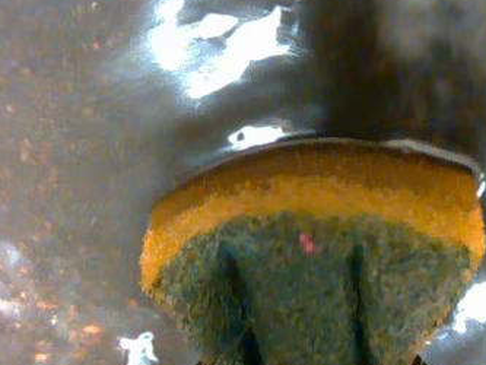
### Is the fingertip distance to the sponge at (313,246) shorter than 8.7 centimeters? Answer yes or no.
Yes

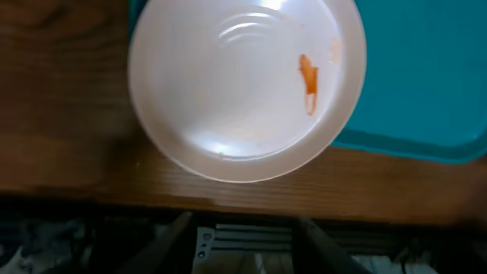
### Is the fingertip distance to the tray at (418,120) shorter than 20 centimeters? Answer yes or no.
No

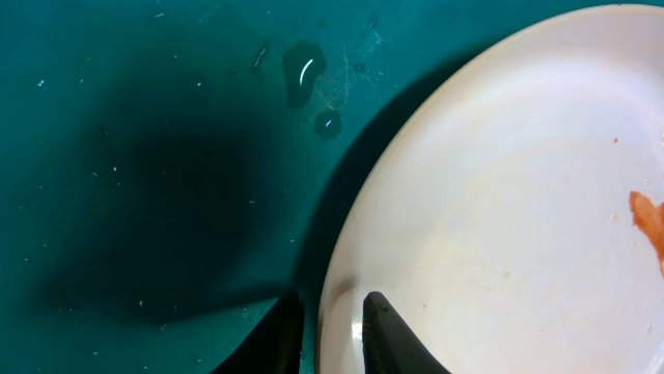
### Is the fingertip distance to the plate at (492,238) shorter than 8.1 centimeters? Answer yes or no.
Yes

